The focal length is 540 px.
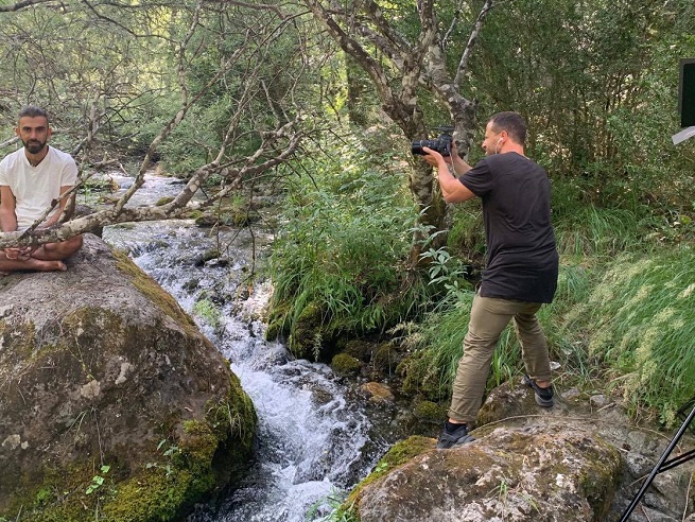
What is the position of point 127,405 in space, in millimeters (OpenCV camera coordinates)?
(-1279, 841, 3285)

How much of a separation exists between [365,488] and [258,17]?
191 inches

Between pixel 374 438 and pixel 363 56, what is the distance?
3.01 m

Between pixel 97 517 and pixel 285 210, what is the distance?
11.8 feet

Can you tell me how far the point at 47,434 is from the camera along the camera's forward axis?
3.09 m

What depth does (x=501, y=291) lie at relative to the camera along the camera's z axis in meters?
2.97

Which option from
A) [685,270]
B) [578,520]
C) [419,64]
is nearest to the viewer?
[578,520]

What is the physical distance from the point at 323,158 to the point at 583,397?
426 cm

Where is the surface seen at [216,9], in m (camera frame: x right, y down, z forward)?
(-1.16, -2.25, 4.76)

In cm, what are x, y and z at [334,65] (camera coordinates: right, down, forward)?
(-16, -252, 683)

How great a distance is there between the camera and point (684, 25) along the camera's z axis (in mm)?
4454

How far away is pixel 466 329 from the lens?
4.29m

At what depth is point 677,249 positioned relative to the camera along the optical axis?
4105 millimetres

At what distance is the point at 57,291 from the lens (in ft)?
11.7

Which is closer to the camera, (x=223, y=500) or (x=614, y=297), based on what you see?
(x=223, y=500)

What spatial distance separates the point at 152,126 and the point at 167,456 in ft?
13.0

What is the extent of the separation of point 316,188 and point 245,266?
4.72 ft

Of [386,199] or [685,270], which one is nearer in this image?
[685,270]

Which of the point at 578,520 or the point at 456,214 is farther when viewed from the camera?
the point at 456,214

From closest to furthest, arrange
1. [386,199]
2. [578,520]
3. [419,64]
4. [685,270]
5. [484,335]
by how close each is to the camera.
[578,520]
[484,335]
[685,270]
[419,64]
[386,199]

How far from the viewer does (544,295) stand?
299 cm

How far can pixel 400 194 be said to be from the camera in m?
6.44

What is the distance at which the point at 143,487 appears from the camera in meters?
3.14
